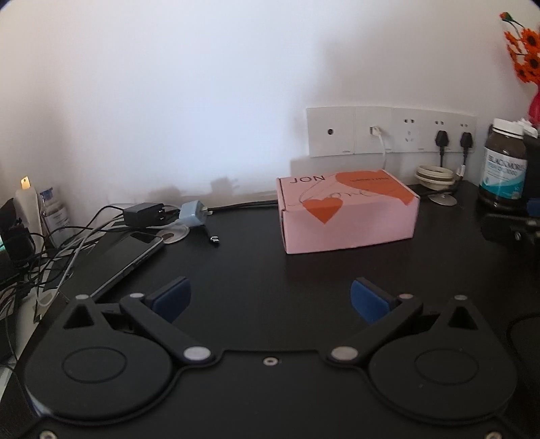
Which sits closer to the camera, the spot at pixel column 188, row 220 or the spot at pixel column 389, row 222, in this frame? -> Closer: the spot at pixel column 389, row 222
What's the camera depth reading for the spot at pixel column 340, row 319? I need it in inches. -> Approximately 8.2 inches.
Depth reading at the spot at pixel column 206, row 210? I need it in inches. -> It's 15.2 inches away.
Estimate the camera's range to the spot at pixel column 226, row 77. I need it in inches. -> It's 15.0 inches away.
How far from the camera would you say the spot at pixel column 170, row 73 is? I need it in inches. -> Somewhere near 14.4 inches.
How far is the spot at pixel column 399, row 170 from where the picture was taken? I need it in inches. -> That's 18.3 inches.
